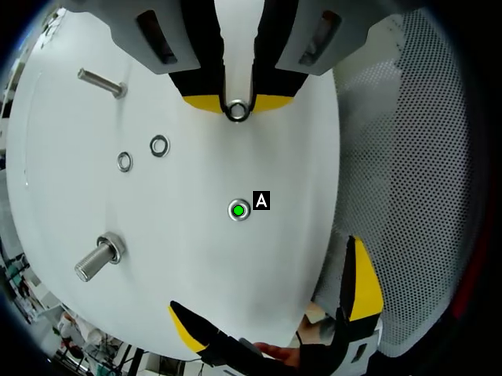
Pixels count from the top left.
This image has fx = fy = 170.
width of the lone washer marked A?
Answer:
1.9 cm
